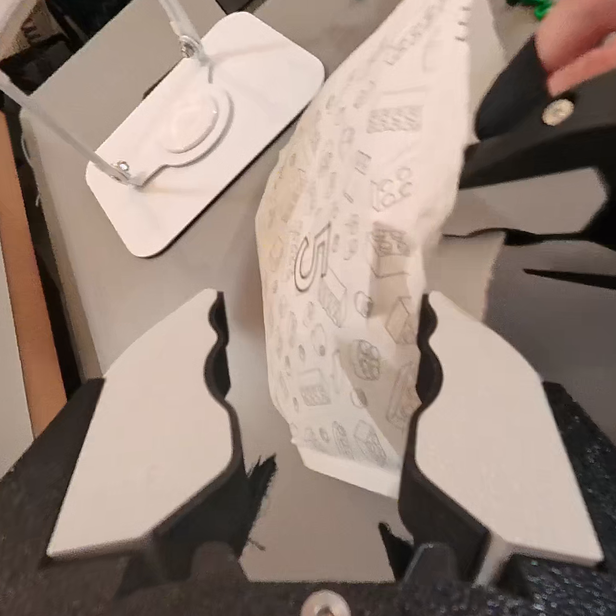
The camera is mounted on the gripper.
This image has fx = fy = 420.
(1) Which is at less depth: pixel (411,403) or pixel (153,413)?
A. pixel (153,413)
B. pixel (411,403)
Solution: A
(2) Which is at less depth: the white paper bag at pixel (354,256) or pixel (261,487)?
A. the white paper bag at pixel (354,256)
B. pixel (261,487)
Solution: A
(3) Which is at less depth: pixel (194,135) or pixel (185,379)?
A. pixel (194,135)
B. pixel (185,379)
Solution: B
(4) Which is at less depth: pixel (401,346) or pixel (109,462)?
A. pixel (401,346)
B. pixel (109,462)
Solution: B
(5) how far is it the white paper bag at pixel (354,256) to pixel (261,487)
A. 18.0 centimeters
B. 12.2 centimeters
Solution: A
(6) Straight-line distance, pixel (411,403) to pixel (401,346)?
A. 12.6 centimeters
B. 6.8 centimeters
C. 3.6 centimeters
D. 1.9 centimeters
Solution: D
